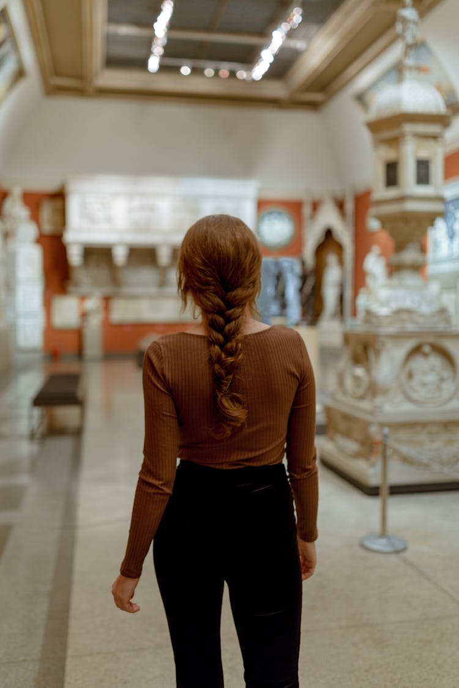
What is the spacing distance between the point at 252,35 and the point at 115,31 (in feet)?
8.51

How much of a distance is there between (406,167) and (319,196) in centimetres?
1222

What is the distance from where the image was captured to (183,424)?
1.53m

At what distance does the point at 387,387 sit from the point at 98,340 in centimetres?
1224

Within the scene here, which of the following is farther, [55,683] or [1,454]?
[1,454]

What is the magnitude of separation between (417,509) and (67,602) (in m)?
2.47

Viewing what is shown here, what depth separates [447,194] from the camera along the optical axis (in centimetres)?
1168

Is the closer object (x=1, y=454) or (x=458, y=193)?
(x=1, y=454)

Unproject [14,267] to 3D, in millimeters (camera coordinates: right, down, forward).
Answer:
(-5187, -1850, 15805)

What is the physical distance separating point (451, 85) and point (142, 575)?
32.2 ft

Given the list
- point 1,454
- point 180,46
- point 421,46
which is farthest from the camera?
point 180,46

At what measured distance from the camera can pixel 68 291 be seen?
1642cm

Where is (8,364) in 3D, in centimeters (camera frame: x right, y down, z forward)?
(-470, 43, 1388)

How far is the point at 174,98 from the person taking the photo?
15.1 metres

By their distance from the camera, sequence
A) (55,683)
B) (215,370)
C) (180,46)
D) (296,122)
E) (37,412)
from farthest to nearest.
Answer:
(296,122) → (180,46) → (37,412) → (55,683) → (215,370)

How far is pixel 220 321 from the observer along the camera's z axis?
1.47 metres

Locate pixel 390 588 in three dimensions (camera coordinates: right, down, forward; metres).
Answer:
(0.80, 1.22, 3.25)

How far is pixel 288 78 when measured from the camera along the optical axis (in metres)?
14.5

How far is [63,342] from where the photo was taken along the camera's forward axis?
54.4 feet

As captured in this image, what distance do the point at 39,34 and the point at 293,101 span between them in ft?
20.3

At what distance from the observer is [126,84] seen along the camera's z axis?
14.3 metres

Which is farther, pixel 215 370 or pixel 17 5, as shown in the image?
pixel 17 5

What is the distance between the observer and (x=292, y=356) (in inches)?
60.9
